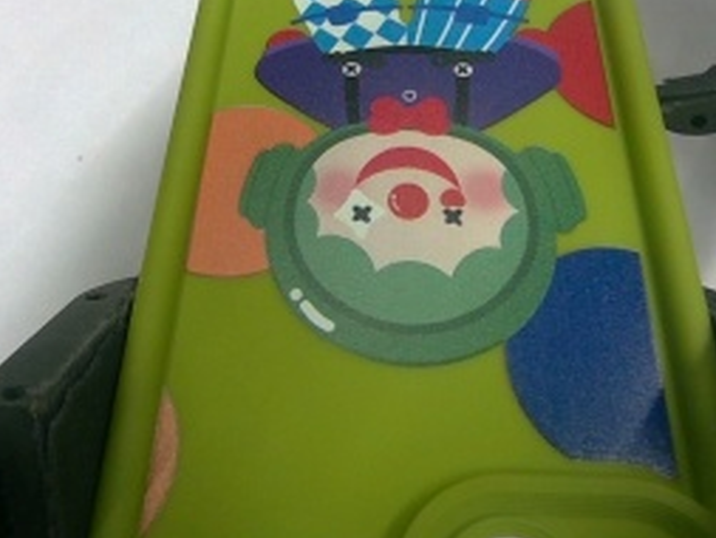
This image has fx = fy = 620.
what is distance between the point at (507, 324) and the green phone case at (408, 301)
1.2 centimetres

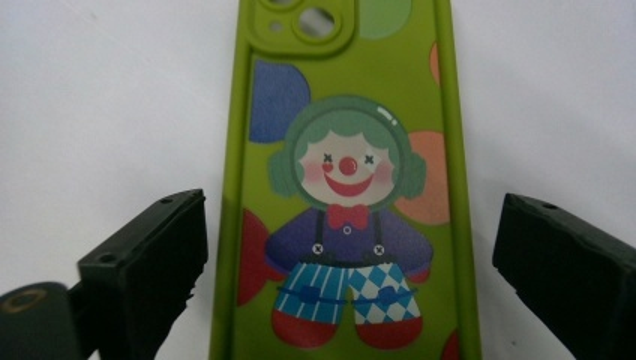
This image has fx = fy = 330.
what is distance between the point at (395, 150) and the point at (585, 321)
6.1 centimetres

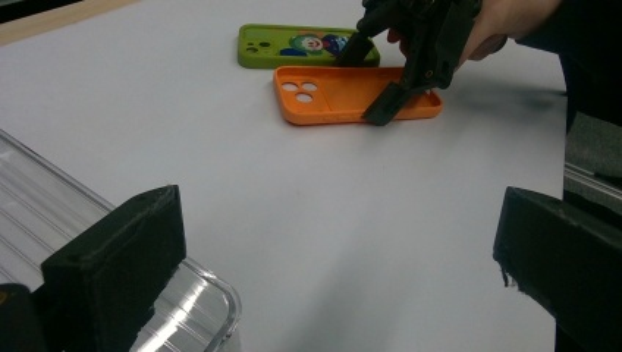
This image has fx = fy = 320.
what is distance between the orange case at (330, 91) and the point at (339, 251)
16.8 centimetres

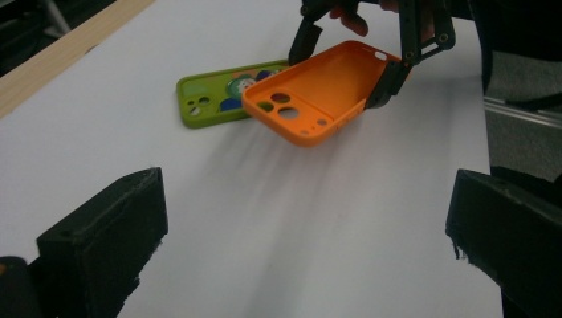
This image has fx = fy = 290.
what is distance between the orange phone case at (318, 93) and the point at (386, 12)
31.6 centimetres

